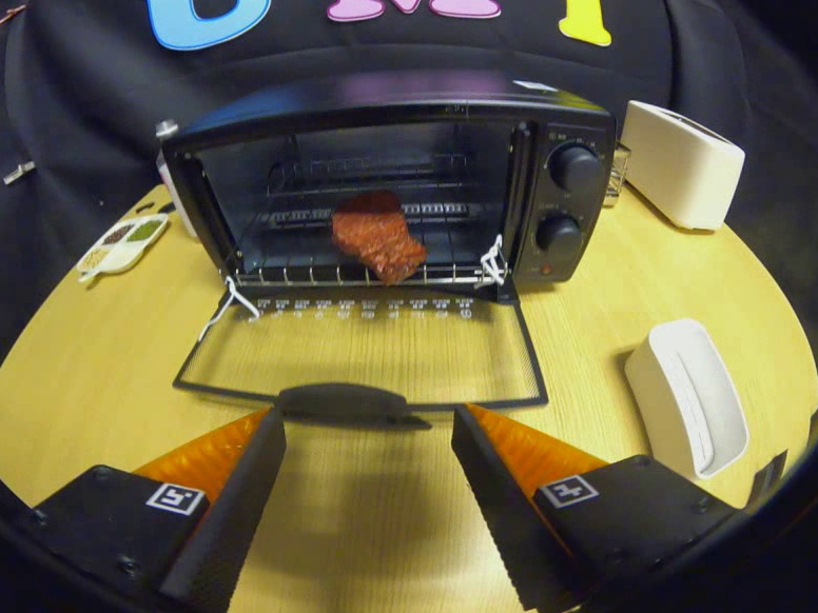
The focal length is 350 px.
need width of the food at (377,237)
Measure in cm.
5.2 cm
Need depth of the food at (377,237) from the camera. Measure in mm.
256 mm
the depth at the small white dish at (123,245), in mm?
445 mm
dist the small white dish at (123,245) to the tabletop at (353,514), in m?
0.514 m
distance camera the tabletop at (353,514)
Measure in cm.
16.7 cm
